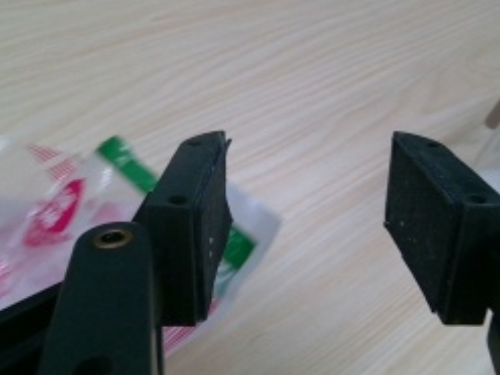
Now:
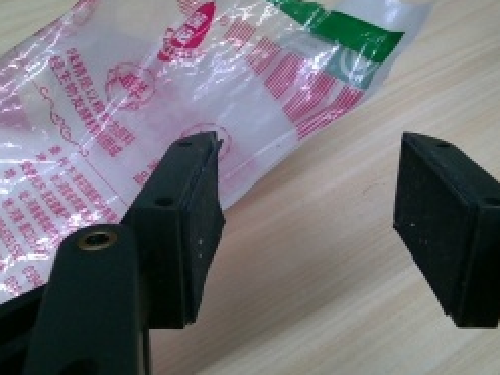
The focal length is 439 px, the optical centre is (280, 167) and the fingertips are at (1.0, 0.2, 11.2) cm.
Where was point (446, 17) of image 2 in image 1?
[346, 130]
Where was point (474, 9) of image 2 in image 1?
[375, 119]
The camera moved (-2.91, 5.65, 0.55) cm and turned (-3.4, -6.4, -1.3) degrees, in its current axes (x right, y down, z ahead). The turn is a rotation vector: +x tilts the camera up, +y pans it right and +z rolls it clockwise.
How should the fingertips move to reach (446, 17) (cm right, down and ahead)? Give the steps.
In image 1: (346, 130)
Lens distortion: small
With the camera's turn undone = (346, 130) rotated by (3.4, 6.4, 1.3) degrees = (399, 105)
Shift in y = 105 − 17 = 88 px
Pixels from centre = 105 − 167 = -62 px
Depth = (focal length × move down − pixels from centre × move ahead) / shift = (439 × 5.65 − (-62) × 0.55) / 88 = (2480.35 − (-34.1)) / 88 = 2514.45 / 88 = 28.6 cm
Right of the camera ≈ 10.9 cm
Down from the camera ≈ -9.9 cm
Offset = (right, down, depth) − fingertips = (10.9, -9.9, 28.6) − (1.0, 0.2, 11.2) = (9.9, -10.1, 17.4) cm
Is that point where the fingertips would close? no
